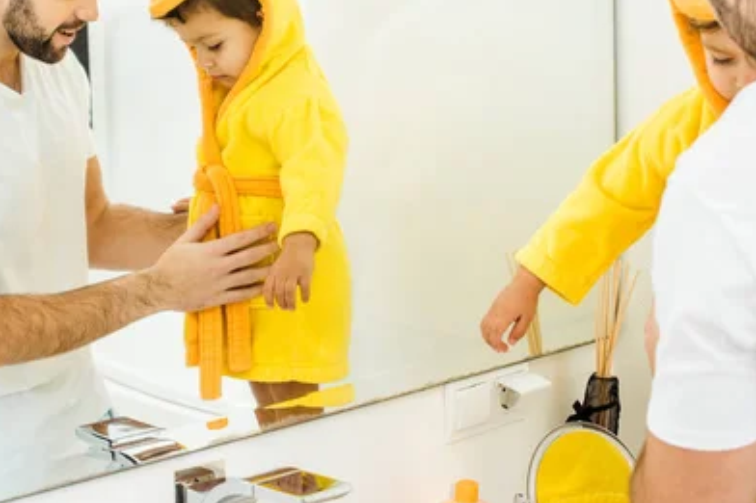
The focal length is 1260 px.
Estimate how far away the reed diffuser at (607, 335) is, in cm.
162.5
